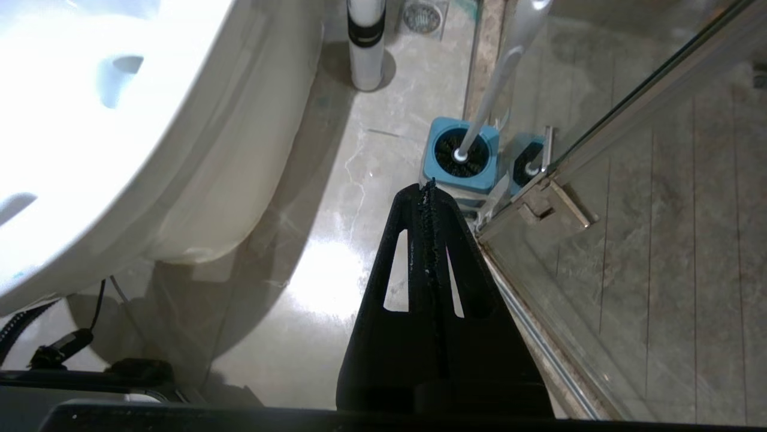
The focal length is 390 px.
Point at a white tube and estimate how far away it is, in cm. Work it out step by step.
Location: (368, 68)
Edges: (349, 45), (383, 45)
Apparent size = 383 - 349 = 34 px
Actual size ≈ 5.8 cm
Depth = focal length · actual size / apparent size = 390 · 5.8 / 34 = 66.5 cm
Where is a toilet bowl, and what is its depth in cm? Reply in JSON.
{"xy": [156, 93], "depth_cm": 30.0}
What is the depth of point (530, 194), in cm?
40.7
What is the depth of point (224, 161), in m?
0.497
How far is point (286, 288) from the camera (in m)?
0.653
